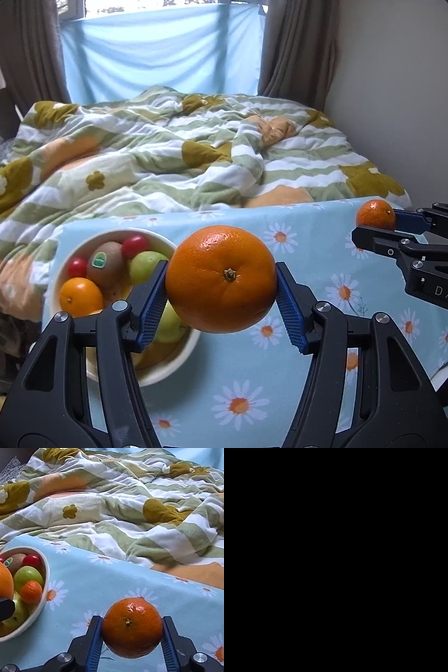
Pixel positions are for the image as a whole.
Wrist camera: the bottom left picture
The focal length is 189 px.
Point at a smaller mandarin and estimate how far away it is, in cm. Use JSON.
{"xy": [132, 631], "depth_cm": 9.6}
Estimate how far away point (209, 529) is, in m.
0.571
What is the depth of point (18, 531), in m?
0.712
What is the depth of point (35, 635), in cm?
26.2
